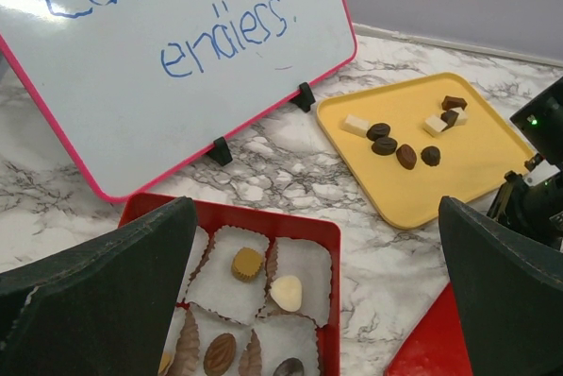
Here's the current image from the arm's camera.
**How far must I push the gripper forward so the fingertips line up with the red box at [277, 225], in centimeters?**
12.8 centimeters

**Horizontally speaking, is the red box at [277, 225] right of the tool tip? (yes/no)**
no

